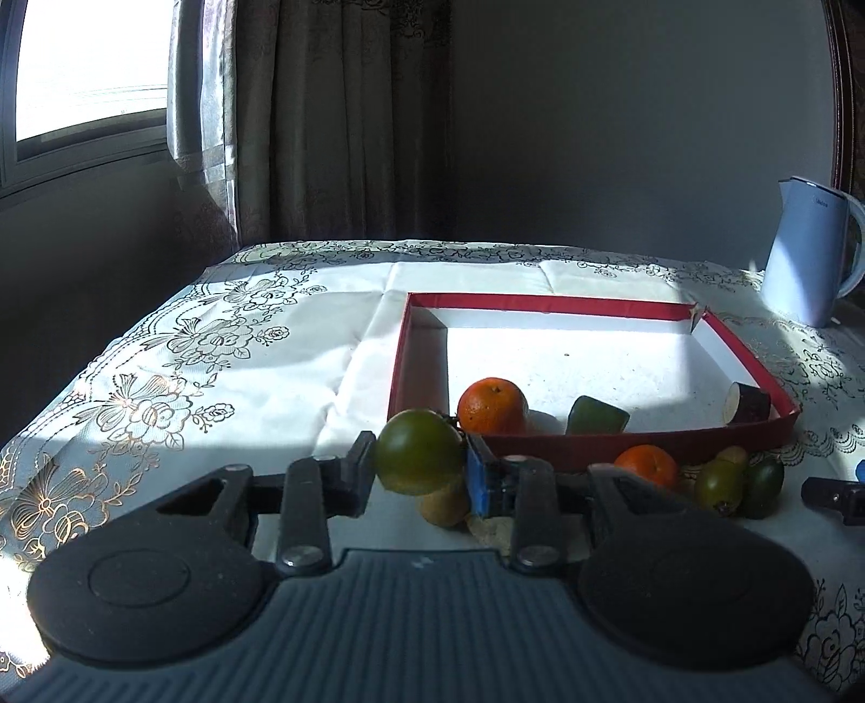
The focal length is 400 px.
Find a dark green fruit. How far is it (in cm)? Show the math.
Pixel: (419, 448)
Endpoints: (419, 409), (419, 495)
Size in pixels = 495 - 409 = 86 px
Real size ≈ 2.9 cm
Distance = focal length * real size / size in pixels = 400 * 2.9 / 86 = 13.5 cm
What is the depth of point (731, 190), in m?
1.000
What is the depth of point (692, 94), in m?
0.917
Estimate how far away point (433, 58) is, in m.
1.075
